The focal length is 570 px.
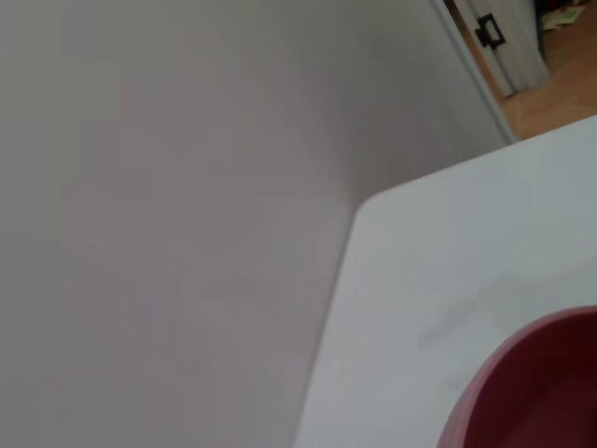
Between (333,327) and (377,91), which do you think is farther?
(377,91)

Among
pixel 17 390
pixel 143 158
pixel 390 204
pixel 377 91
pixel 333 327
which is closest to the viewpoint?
pixel 17 390

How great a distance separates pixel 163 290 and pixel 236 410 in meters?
0.11

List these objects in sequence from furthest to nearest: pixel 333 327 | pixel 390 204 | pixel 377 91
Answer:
pixel 377 91 → pixel 390 204 → pixel 333 327

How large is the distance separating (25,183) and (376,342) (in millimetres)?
301

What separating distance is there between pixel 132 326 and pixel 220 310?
84mm

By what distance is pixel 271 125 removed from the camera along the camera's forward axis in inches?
23.21

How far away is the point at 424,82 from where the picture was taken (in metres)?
0.99

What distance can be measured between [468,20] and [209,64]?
1.74 m

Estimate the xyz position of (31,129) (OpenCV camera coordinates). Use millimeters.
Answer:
(-170, -63, 375)

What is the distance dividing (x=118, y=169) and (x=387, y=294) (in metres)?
0.26

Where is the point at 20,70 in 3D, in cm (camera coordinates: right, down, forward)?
(-17.9, -10.3, 37.9)

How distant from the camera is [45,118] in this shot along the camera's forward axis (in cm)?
38.5

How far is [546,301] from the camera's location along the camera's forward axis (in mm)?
410

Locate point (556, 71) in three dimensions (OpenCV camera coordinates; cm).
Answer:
(94.3, -55.3, 204.8)

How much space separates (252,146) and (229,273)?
5.60 inches

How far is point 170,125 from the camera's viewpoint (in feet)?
1.56

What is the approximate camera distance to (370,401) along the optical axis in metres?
0.45

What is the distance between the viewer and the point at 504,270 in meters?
0.46

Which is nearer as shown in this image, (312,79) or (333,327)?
(333,327)

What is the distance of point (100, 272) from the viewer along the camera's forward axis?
0.38m

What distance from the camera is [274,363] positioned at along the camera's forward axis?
484 mm
